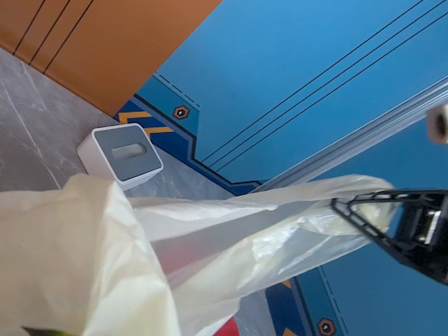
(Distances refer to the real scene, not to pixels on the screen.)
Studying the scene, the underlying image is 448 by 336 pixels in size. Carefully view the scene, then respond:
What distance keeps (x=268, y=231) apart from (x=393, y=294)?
716 millimetres

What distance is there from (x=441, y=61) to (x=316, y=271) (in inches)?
22.58

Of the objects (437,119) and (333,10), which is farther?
(333,10)

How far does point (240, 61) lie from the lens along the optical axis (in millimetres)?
787

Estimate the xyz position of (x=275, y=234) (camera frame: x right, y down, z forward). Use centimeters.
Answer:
(4.0, 5.4, 29.4)

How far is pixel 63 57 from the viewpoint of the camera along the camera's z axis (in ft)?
2.13

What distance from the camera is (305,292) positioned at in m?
0.99

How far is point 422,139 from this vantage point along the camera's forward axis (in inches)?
38.65

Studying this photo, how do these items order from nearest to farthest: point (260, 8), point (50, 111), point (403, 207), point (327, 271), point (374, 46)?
1. point (403, 207)
2. point (50, 111)
3. point (260, 8)
4. point (374, 46)
5. point (327, 271)

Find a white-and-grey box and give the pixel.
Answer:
(121,156)

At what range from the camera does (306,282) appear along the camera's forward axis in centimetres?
99.7

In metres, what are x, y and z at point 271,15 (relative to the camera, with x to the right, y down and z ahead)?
(0.091, -0.305, 0.722)

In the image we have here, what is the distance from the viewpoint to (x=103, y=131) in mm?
619

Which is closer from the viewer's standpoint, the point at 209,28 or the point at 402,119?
the point at 209,28

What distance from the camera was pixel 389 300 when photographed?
2.869 feet

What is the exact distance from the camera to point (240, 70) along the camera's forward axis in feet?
2.63

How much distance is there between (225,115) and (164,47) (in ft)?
0.87

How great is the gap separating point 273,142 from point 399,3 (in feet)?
1.35
